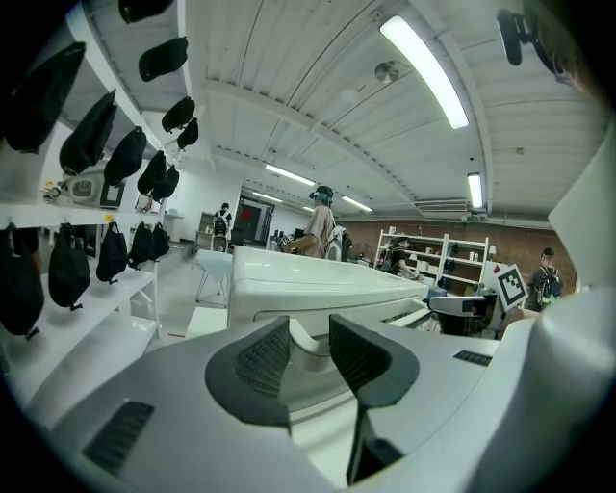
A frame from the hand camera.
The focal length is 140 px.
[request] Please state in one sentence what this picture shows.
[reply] The picture shows a wide-angle view from a gripper with dark jaws inside a bright workshop-like room, with shelves, hanging black bags and several people in the background.
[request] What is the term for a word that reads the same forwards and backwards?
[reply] Such a word is called a palindrome.
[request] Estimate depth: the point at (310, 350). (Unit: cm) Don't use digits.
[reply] Ten centimetres
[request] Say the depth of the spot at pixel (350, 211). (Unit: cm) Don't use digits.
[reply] Four hundred sixty-one centimetres
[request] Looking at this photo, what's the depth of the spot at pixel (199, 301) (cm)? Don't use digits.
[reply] One hundred sixty-eight centimetres
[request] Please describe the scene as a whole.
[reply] The scene is a large indoor space with a pale, ribbed ceiling and a brownish wall at the back. Black pouch-like items hang in rows along white shelving on the left, while several people are present farther back among white furniture and shelves. The dark jaws of a gripper occupy the foreground.
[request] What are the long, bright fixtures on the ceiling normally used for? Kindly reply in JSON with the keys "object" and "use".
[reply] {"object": "ceiling light", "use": "illuminating a room"}
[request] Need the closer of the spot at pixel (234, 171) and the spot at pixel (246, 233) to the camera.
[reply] The spot at pixel (234, 171)
